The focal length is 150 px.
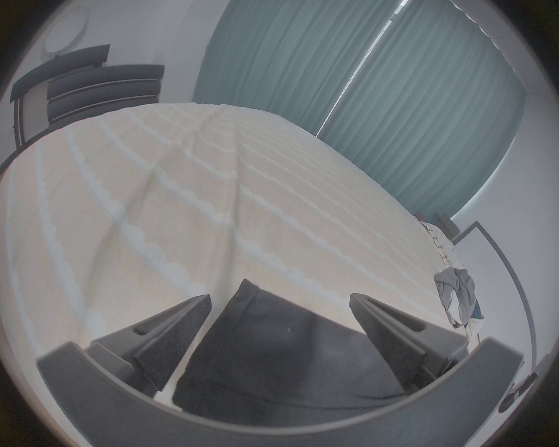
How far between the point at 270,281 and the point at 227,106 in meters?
0.720

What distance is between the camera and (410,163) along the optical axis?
1.064 metres

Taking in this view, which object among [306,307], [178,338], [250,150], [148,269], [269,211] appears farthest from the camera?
[250,150]

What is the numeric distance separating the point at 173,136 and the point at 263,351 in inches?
14.43

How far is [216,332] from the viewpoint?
0.093 m

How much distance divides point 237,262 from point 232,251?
0.012 metres

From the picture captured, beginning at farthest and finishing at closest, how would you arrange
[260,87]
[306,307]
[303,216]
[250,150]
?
[260,87] → [250,150] → [303,216] → [306,307]

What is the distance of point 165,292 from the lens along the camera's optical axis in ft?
0.318

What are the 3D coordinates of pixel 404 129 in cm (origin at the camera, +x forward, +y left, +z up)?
(93.4, -109.4, 82.6)

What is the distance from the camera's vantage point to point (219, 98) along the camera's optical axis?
56.30 inches

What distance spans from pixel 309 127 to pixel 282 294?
151.2cm

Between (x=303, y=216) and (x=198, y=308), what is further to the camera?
(x=303, y=216)

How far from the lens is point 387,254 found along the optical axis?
30.3 cm

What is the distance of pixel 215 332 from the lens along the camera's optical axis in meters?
0.093

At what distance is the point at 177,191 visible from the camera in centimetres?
16.2

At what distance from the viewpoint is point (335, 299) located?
167 mm

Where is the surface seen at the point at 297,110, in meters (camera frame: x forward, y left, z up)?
(1.211, -0.174, 1.068)

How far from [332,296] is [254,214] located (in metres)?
0.143

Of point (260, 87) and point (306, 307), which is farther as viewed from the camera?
point (260, 87)

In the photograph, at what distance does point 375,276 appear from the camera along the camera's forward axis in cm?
22.9

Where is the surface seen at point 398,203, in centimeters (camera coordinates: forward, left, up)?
(91.0, -86.6, 14.9)

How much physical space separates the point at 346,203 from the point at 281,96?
4.695 ft

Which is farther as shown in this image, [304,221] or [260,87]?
[260,87]
